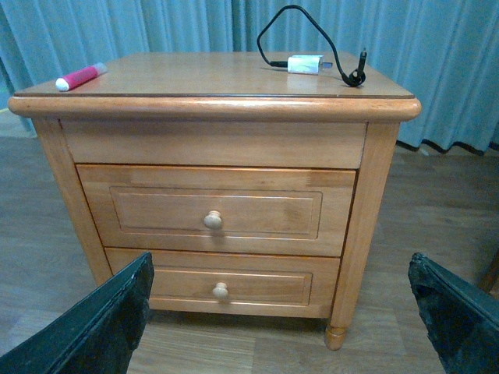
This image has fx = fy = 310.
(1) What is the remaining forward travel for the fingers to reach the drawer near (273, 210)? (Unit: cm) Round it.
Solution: About 28cm
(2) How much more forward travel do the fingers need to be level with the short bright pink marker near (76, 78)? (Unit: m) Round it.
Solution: About 0.34m
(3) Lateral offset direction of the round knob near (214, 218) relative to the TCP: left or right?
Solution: Left
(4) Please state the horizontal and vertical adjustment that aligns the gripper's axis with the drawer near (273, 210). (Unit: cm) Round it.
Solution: Right: 2cm; down: 17cm
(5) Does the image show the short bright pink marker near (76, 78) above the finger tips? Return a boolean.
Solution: True
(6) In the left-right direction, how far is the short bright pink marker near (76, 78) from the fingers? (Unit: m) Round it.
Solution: Left: 0.23m
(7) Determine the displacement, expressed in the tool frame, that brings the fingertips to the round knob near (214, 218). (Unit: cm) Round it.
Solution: Left: 6cm; down: 17cm; forward: 27cm
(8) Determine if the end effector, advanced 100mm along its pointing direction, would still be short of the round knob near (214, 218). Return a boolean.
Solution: True
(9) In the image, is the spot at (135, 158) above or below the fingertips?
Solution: Above
